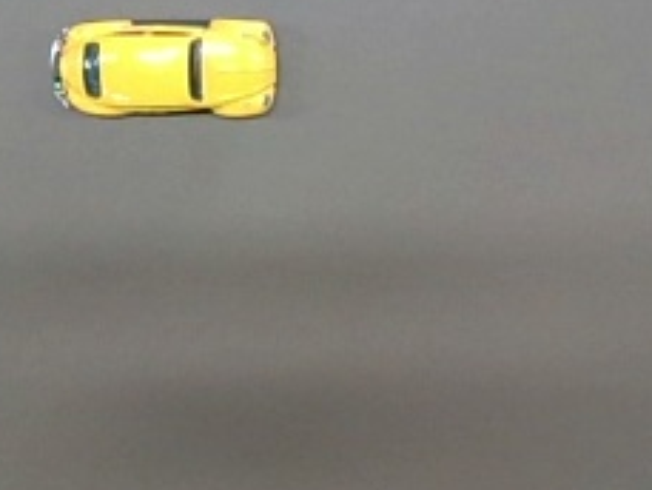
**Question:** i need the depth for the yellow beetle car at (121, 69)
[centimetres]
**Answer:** 52.1 centimetres

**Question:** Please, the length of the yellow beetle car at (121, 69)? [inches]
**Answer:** 4.3 inches

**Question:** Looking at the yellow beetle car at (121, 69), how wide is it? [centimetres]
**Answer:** 4.3 centimetres

